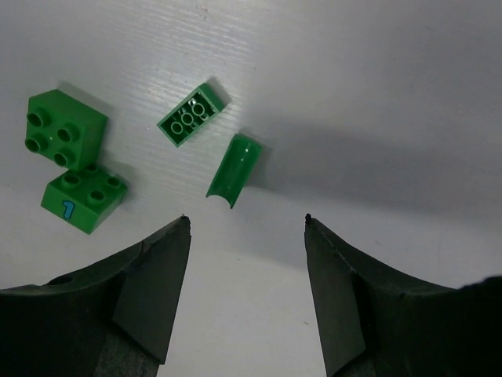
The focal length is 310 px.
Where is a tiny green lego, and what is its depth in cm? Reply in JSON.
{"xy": [65, 129], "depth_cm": 15.3}
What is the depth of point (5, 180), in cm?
20.9
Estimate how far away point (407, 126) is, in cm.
14.6
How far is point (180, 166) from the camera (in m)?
0.179
